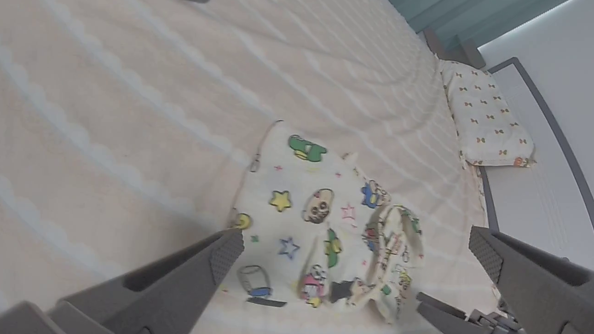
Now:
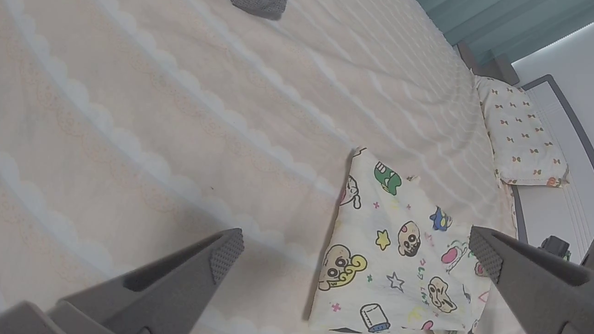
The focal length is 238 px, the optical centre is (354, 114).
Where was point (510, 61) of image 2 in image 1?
[476, 46]
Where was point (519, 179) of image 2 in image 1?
[484, 160]
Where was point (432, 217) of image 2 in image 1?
[363, 190]
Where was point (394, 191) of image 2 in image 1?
[314, 162]
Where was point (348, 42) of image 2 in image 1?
[284, 22]
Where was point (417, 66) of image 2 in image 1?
[367, 48]
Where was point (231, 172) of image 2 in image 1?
[144, 142]
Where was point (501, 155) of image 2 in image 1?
[465, 136]
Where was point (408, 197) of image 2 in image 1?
[332, 168]
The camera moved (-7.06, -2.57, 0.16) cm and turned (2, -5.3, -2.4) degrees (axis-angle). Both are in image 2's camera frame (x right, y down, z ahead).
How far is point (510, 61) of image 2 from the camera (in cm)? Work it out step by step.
In image 1: (476, 46)
Lens distortion: too large to triangulate
Estimated depth ≈ 159.1 cm
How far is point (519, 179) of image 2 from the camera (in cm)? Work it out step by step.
In image 1: (484, 160)
Lens distortion: too large to triangulate
Estimated depth ≈ 88.6 cm
